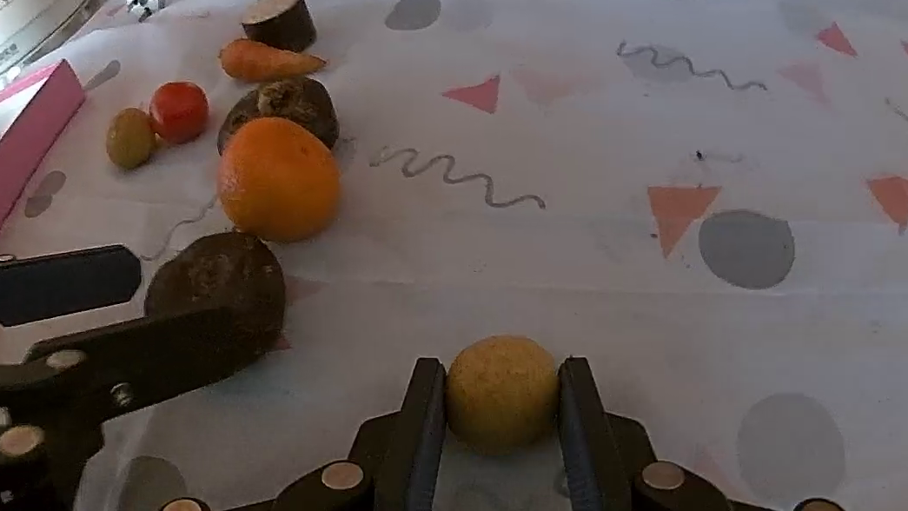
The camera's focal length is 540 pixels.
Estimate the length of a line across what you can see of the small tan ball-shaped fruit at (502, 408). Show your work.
Actual span ≈ 2.6 cm
Opposite edges: (502, 335), (502, 452)
Span in the image = 452 - 335 = 117 px
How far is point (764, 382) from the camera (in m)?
0.122
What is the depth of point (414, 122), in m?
0.204
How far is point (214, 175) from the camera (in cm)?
19.5
